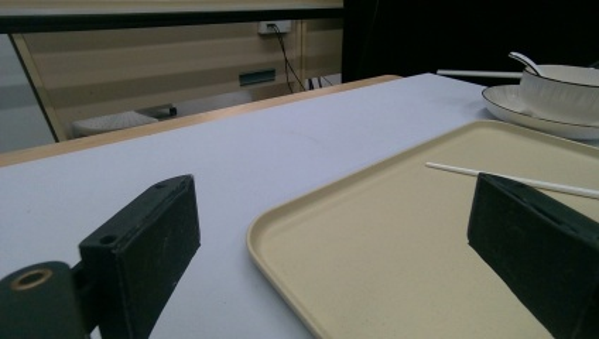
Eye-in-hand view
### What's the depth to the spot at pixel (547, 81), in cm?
about 36.3 cm

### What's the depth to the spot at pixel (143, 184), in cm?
about 29.0 cm

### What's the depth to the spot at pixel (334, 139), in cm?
about 38.1 cm

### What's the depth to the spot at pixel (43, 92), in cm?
about 108.7 cm

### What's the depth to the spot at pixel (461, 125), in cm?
about 42.2 cm

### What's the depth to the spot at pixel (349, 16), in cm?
about 133.3 cm

